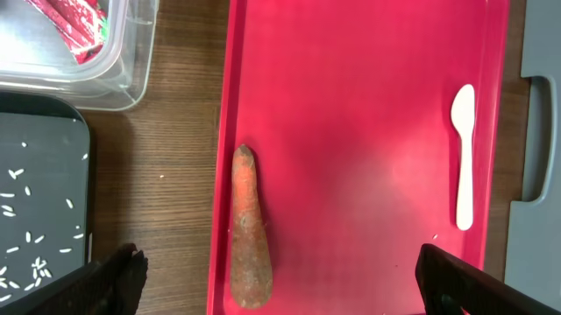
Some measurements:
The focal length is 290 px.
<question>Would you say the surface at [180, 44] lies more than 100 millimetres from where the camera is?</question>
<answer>Yes</answer>
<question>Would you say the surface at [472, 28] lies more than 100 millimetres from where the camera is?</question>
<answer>Yes</answer>
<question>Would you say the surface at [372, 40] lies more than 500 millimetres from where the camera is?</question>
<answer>No</answer>
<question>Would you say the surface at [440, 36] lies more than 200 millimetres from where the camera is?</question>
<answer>Yes</answer>
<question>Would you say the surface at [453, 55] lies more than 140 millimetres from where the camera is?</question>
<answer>Yes</answer>
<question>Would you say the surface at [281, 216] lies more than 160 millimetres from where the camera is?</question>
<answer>Yes</answer>
